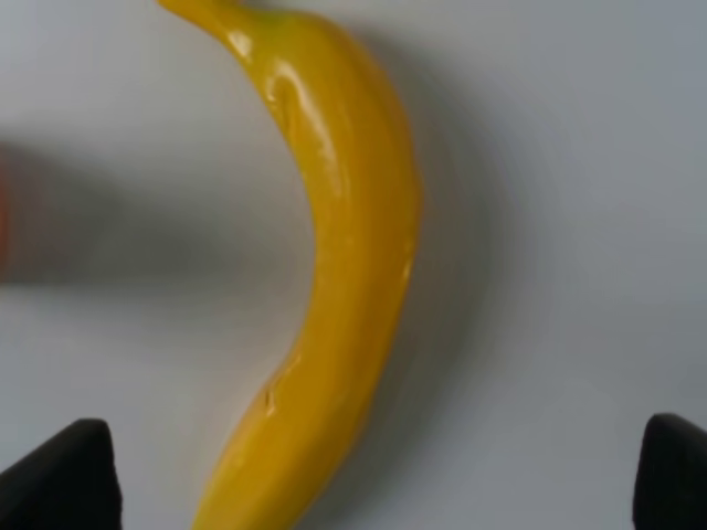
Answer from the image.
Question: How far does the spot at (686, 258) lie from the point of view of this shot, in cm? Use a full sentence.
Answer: The spot at (686, 258) appears at a camera distance of 21.8 centimeters.

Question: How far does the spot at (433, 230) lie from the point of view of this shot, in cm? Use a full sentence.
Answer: The spot at (433, 230) appears at a camera distance of 22.2 centimeters.

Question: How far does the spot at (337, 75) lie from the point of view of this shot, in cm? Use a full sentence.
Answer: The spot at (337, 75) appears at a camera distance of 18.5 centimeters.

